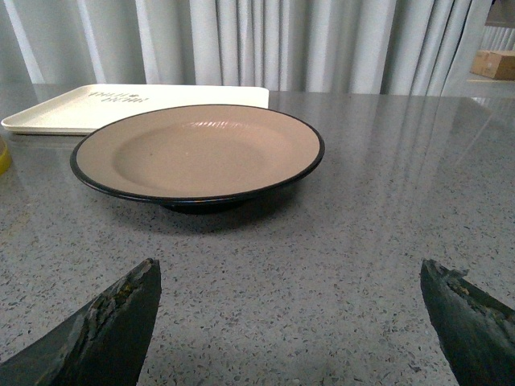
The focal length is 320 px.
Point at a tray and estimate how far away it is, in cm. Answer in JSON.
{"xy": [83, 110], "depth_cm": 54.5}
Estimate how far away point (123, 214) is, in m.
0.280
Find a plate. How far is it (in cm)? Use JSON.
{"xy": [190, 158], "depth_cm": 34.1}
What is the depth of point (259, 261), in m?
0.230
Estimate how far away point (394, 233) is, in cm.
26.0
